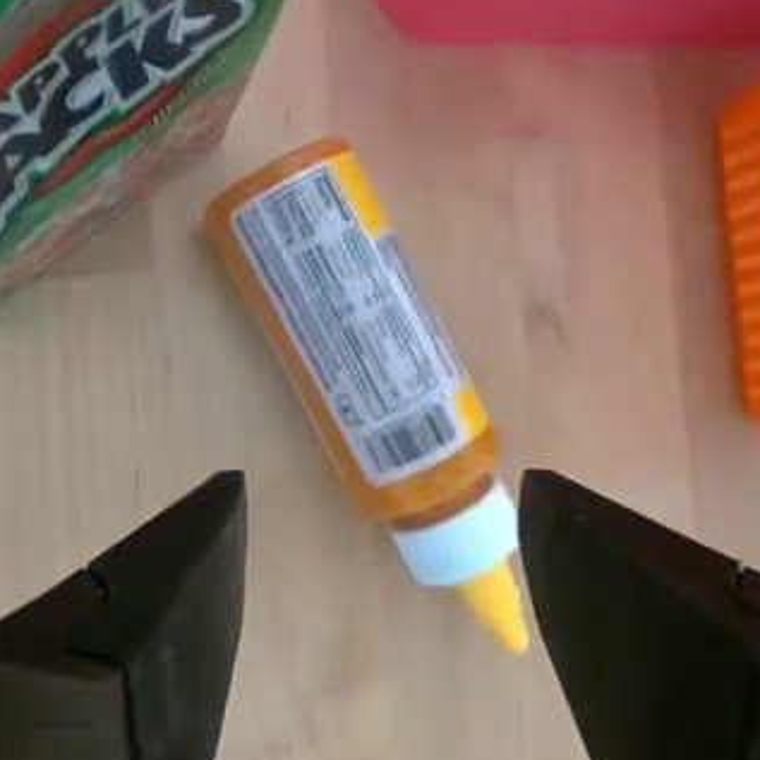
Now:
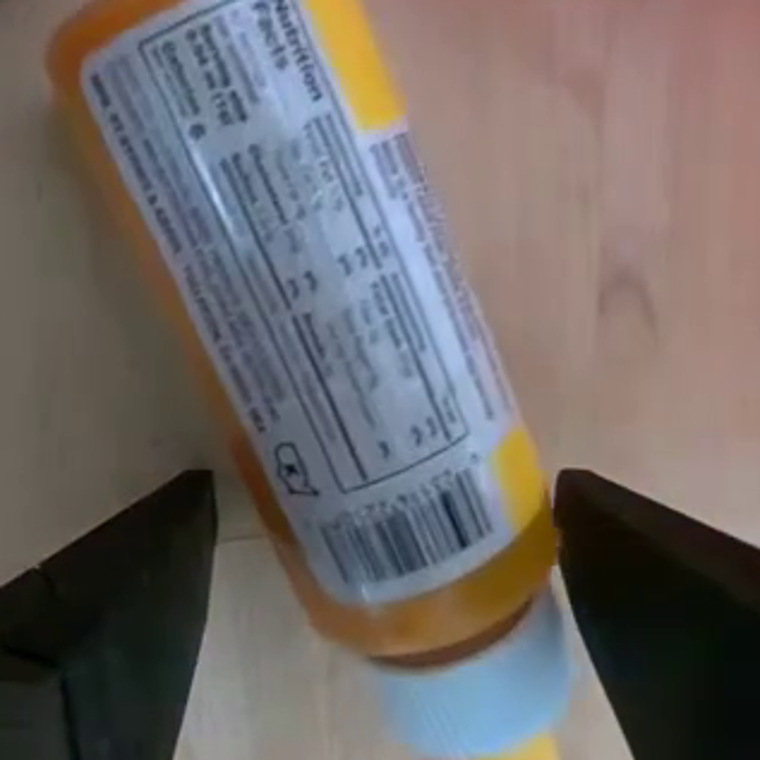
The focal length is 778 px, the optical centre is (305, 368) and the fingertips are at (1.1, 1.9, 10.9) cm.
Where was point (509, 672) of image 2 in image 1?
[475, 522]
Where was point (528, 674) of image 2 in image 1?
[486, 524]
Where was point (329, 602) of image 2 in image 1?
[371, 488]
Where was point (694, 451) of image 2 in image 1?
[604, 422]
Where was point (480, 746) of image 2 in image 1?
[462, 575]
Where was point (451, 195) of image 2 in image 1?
[425, 265]
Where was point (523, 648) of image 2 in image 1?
[482, 509]
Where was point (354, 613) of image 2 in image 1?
[385, 490]
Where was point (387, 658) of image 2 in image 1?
[404, 519]
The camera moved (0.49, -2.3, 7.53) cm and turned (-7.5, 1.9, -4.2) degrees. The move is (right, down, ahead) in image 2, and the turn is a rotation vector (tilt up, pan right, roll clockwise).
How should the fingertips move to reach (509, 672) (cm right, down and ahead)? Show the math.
Match in image 1: (475, 522)
Lens distortion: small
With the camera's turn undone = (475, 522) rotated by (7.5, -1.9, 4.2) degrees = (438, 428)
Parallax in y = 428 - 672 = -244 px
Pixels from centre = 428 - 368 = 60 px
Depth = (focal length * move down - pixels from centre * move ahead) / parallax = (778 * (-2.3) - 60 * 7.53) / (-244) = (-1789.4 - 451.8) / (-244) = -2241.2 / (-244) = 9.2 cm
Right of the camera = (x - centre x) * depth / focal length = (509 - 305) * 9.2 / 778 = 2.4 cm
Down from the camera = (y - centre y) * depth / focal length = (672 - 368) * 9.2 / 778 = 3.6 cm
Offset = (right, down, depth) - fingertips = (2.4, 3.6, 9.2) - (1.1, 1.9, 10.9) = (1.3, 1.7, -1.7) cm
Between the fingers? maybe
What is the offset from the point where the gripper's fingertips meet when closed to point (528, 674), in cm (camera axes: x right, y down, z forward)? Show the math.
Match in image 1: (486, 524)
Lens distortion: small
With the camera's turn undone = (486, 524) rotated by (7.5, -1.9, 4.2) degrees = (448, 431)
Parallax in y = 431 - 674 = -243 px
Pixels from centre = 431 - 368 = 63 px
Depth = (focal length * move down - pixels from centre * move ahead) / parallax = (778 * (-2.3) - 63 * 7.53) / (-243) = (-1789.4 - 474.39) / (-243) = -2263.79 / (-243) = 9.3 cm
Right of the camera = (x - centre x) * depth / focal length = (528 - 305) * 9.3 / 778 = 2.7 cm
Down from the camera = (y - centre y) * depth / focal length = (674 - 368) * 9.3 / 778 = 3.7 cm
Offset = (right, down, depth) - fingertips = (2.7, 3.7, 9.3) - (1.1, 1.9, 10.9) = (1.6, 1.8, -1.6) cm
Between the fingers? maybe
